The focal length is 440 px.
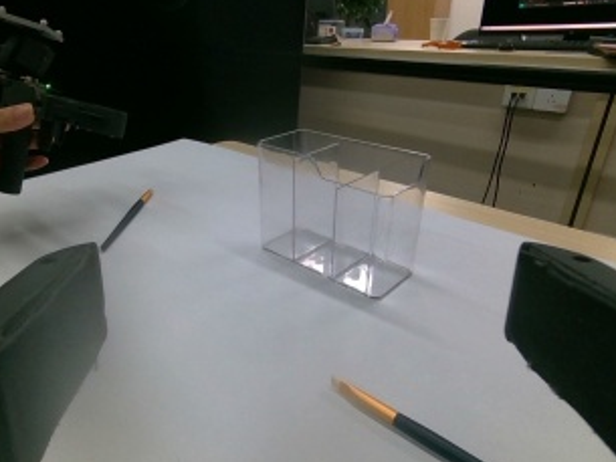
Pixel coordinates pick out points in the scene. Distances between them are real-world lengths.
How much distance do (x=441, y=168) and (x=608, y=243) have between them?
1.174m

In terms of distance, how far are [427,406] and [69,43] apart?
1.427 m

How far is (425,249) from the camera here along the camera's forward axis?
419mm

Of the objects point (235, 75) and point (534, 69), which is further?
point (235, 75)

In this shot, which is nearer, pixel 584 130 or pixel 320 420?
pixel 320 420

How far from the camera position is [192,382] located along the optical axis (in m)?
0.261

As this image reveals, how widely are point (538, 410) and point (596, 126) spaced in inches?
52.38

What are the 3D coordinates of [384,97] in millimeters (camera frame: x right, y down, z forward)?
(279, -493, 1655)

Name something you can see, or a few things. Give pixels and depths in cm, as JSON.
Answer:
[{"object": "organizer", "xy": [342, 210], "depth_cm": 32.9}]

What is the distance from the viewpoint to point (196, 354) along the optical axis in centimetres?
28.2

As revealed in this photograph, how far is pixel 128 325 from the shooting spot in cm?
30.5

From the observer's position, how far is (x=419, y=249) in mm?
419

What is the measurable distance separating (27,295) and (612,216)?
64.17 inches

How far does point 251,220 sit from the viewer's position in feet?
1.522

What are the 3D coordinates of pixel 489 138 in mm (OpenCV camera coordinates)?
(586, -302, 1488)

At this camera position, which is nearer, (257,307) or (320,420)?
(320,420)

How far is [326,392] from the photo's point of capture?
260mm

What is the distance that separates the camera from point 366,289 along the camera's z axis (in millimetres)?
345
